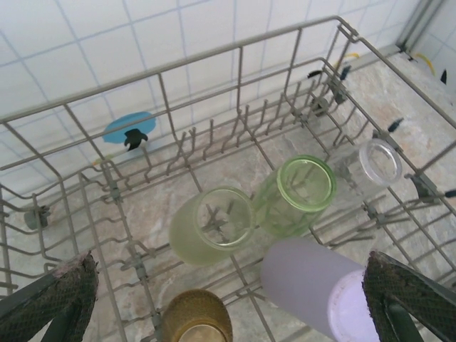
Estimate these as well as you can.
With zero at the image's left edge, would a horizontal ruler reading at the amber cup seen at 196,317 exceed one at the lilac cup seen at 313,283? Answer: No
If every pixel's y is replaced by the image height minus y, which side of the amber cup seen at 196,317 does the lilac cup seen at 313,283 land on, right or left? Answer: Right
